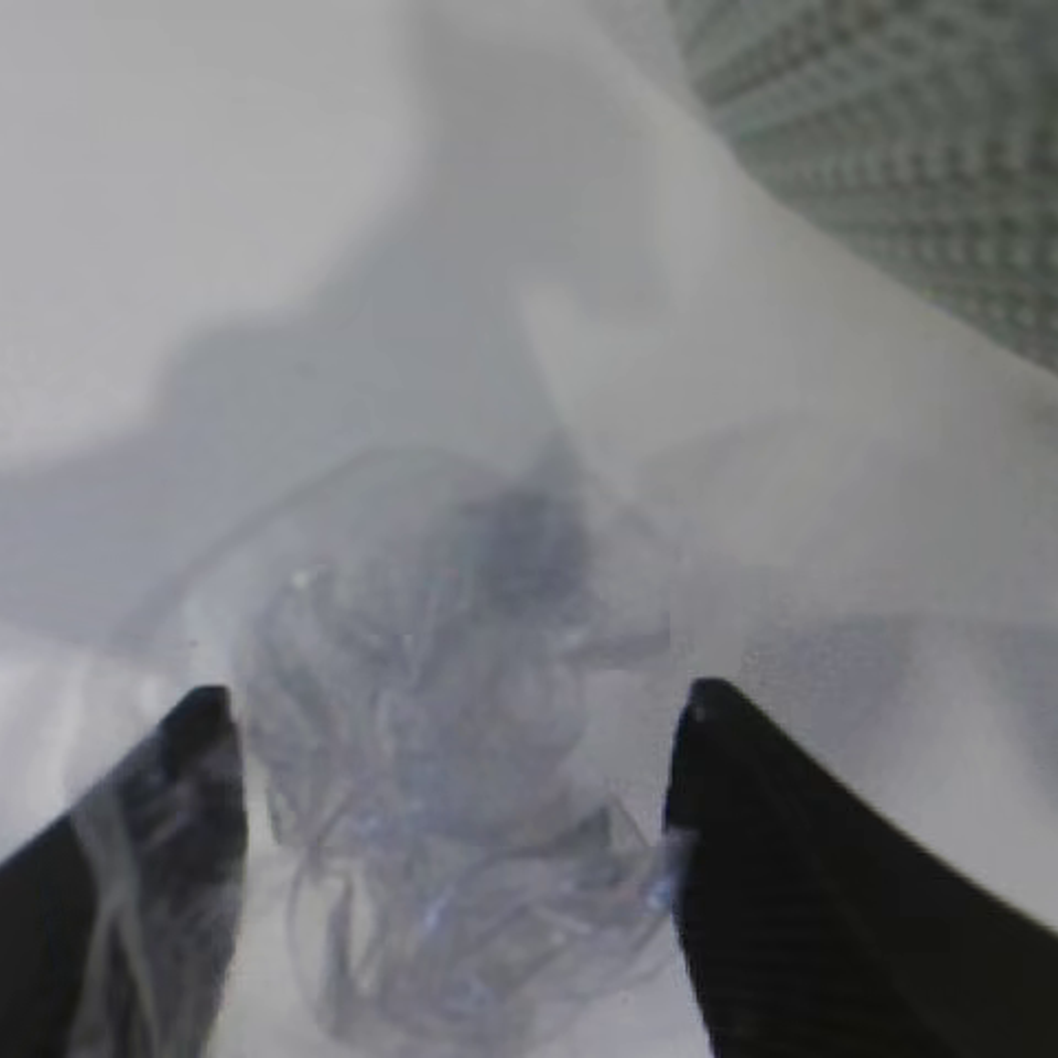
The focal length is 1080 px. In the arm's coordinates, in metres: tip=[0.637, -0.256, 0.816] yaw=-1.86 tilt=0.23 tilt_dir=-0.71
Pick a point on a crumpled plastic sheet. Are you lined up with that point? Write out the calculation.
Crumpled plastic sheet: pixel (448, 774)
Going straight down, the gripper lands at: (446, 690)
Error right in the image: about 0.000 m
Error up in the image: about -0.009 m
Image right, in the arm's axes = (cos(yaw), sin(yaw)) = (cos(-1.86), sin(-1.86)) = (-0.285, -0.958)
Image up, in the arm's axes = (-sin(yaw), cos(yaw)) = (0.958, -0.285)
Move = error right * image right + error up * image up = 0.000 * (-0.285, -0.958) + (-0.009) * (0.958, -0.285) = (-0.009, 0.003) m
New position = tip + move = (0.637, -0.256) + (-0.009, 0.003) = (0.628, -0.253) m
Distance to move = sqrt((-0.009)^2 + 0.003^2) = 0.009 m
Lined up (within 0.02 m)? 0.009 < 0.02, so yes
